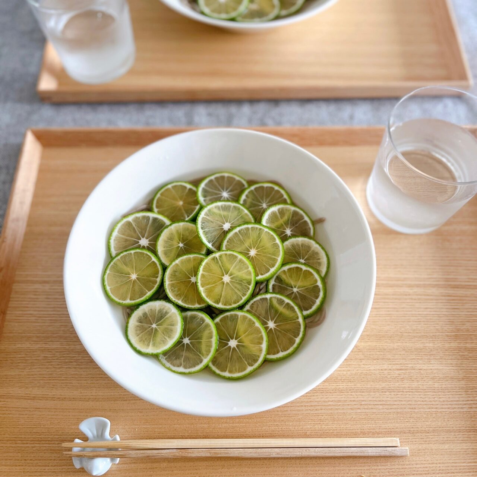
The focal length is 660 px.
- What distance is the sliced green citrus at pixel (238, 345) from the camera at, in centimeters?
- 45.3 centimeters
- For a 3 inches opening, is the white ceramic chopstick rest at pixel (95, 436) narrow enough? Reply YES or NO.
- YES
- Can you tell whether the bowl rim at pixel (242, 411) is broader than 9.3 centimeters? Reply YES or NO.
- YES
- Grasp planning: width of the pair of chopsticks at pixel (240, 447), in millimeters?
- 11 millimeters
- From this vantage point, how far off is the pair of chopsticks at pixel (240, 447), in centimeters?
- 44.1 centimeters
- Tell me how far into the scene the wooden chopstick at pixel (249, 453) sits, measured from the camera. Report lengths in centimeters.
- 44.0 centimeters
